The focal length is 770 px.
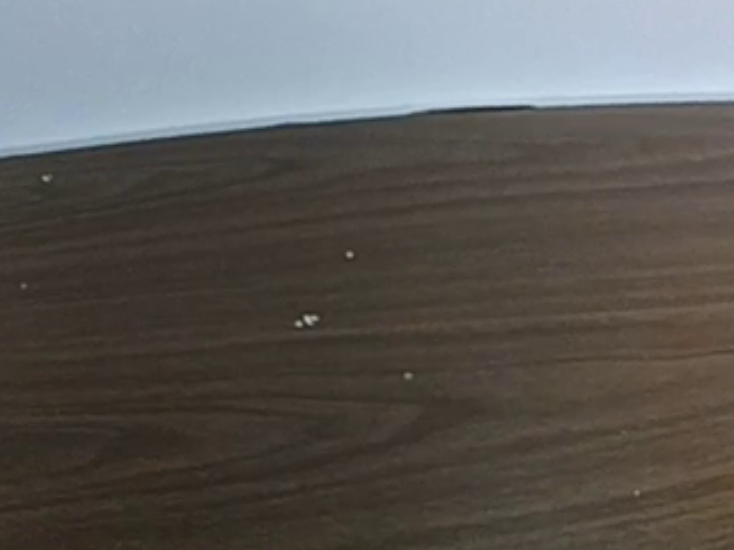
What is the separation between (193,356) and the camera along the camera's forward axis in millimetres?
340

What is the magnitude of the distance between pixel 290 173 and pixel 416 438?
20.0 cm

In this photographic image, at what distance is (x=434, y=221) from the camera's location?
1.325ft

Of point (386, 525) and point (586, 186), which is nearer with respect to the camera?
point (386, 525)

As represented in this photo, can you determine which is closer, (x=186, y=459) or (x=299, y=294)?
(x=186, y=459)

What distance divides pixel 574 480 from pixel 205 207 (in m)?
0.248

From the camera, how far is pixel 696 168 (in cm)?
43.6

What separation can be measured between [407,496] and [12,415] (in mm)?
178

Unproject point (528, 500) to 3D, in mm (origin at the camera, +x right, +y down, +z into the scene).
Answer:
(60, 85, 277)

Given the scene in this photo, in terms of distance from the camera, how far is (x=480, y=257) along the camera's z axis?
0.381m

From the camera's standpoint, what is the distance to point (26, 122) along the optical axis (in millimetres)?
488

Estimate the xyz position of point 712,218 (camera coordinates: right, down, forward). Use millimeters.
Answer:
(192, -31, 399)

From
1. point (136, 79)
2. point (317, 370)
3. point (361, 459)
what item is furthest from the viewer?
point (136, 79)

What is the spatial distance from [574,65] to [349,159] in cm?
17.7

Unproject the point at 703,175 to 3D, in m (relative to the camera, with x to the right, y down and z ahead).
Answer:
(0.202, -0.060, 0.430)

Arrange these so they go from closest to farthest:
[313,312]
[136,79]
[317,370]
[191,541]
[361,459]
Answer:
[191,541] → [361,459] → [317,370] → [313,312] → [136,79]

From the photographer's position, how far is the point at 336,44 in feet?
1.573

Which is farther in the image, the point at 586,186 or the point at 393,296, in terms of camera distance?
the point at 586,186

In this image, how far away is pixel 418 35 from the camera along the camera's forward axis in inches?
18.91

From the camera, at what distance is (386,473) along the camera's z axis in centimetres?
29.1

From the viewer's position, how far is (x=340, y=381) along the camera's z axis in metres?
0.326

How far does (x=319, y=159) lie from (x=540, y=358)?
19.3 centimetres

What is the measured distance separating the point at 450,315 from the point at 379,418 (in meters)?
0.067
